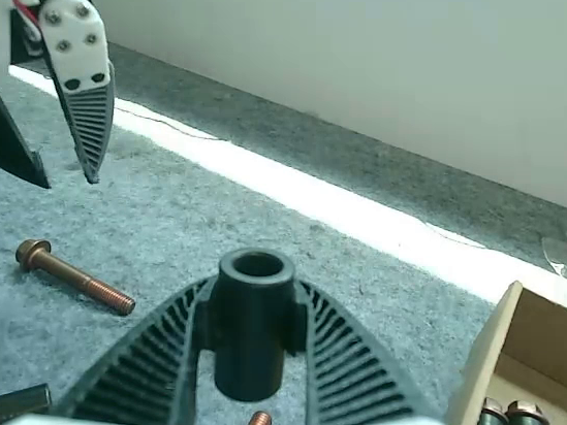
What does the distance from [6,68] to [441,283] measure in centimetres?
28.0

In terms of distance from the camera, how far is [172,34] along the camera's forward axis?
0.54 metres

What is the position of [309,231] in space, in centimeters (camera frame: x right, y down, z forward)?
(1.9, 1.4, 34.4)

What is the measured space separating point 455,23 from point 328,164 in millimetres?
162

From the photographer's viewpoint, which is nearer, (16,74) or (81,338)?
(81,338)

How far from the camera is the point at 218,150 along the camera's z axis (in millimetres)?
415

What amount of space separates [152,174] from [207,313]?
10.64 inches

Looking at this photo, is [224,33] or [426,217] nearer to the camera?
[426,217]

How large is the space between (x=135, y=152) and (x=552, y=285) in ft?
1.11

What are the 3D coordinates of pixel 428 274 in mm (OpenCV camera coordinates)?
(101, 44, 328)

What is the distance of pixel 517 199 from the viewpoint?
1.420 feet

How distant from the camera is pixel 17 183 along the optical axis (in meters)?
0.33

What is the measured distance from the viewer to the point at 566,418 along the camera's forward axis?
25.3 cm

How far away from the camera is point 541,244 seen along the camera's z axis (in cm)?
38.1

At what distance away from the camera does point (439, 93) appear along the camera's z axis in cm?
43.6

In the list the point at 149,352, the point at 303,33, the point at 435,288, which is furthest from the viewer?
the point at 303,33

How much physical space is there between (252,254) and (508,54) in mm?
364

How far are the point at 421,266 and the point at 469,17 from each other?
22.1 centimetres

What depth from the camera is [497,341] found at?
21.8 centimetres

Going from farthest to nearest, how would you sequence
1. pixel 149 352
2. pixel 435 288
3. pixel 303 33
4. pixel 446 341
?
pixel 303 33
pixel 435 288
pixel 446 341
pixel 149 352

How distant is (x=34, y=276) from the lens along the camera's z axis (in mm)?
268

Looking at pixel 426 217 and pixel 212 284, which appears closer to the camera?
pixel 212 284

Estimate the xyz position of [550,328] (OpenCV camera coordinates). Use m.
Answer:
(0.145, 0.063, 0.257)
